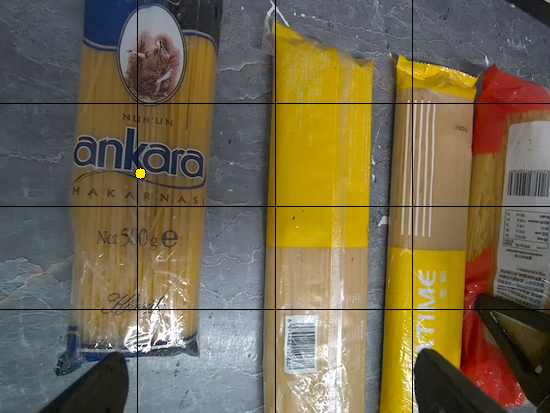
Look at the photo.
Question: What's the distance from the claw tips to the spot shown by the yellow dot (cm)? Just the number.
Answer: 13

